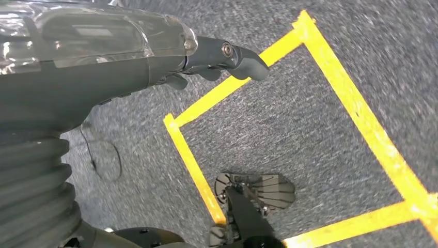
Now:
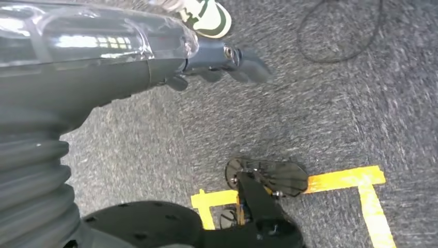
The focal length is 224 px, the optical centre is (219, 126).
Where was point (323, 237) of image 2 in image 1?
out of view
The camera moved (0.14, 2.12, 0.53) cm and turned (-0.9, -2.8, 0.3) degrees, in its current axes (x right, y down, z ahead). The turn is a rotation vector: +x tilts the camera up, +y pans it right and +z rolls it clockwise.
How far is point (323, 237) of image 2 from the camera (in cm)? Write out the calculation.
In image 1: out of view, so can't triangulate
Estimated depth ≈ 41.3 cm
